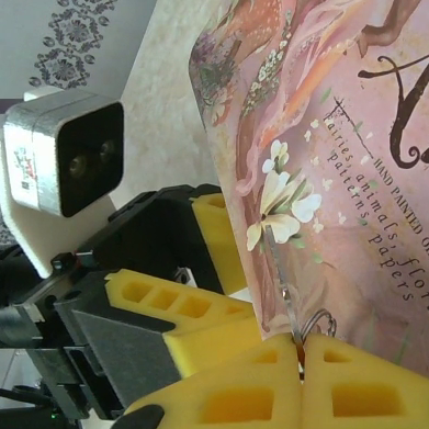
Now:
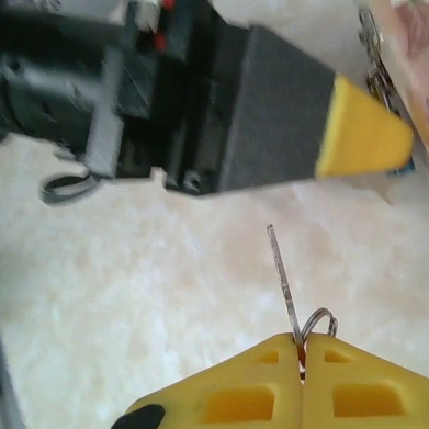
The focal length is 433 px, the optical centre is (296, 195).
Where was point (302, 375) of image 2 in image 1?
on the gripper
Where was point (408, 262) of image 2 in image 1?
hidden
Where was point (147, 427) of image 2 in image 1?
on the gripper
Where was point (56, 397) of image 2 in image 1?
out of view
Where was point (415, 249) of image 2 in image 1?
hidden
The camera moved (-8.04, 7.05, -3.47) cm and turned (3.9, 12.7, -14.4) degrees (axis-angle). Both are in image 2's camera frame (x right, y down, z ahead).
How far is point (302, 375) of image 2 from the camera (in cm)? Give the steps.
Match in image 1: it moves with the camera, so can't triangulate
Depth by eye ≈ 7.3 cm
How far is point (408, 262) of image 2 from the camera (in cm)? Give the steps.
Match in image 1: hidden, so can't triangulate
Depth by eye ≈ 21.2 cm
